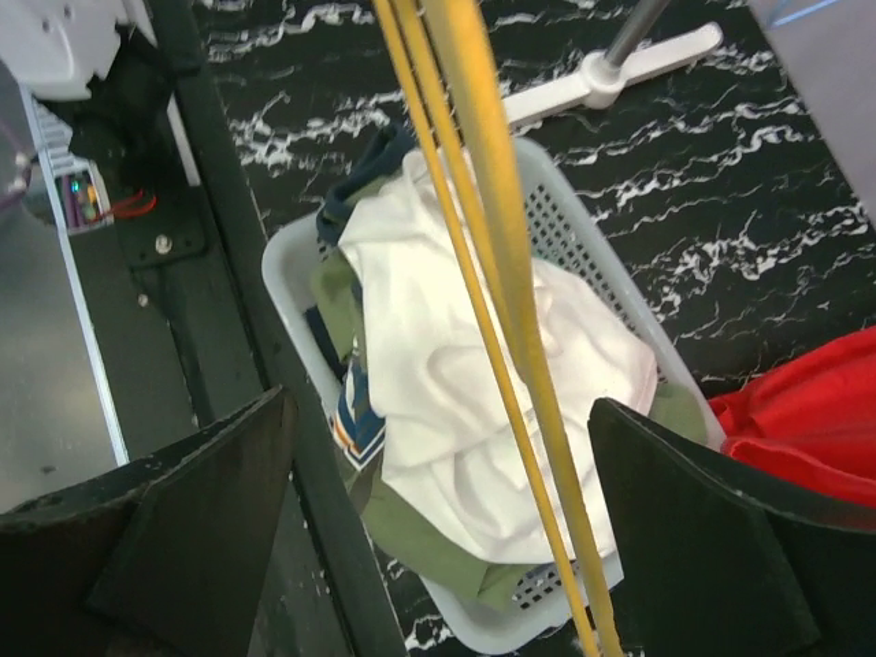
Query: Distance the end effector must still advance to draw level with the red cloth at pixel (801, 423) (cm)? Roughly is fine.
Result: 14 cm.
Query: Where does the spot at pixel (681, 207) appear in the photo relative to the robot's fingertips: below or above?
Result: Above.
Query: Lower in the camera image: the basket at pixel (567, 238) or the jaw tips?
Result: The jaw tips.
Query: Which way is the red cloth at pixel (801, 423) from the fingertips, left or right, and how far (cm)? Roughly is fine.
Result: Right: 29 cm.
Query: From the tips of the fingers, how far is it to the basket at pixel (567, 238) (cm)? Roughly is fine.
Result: 36 cm.
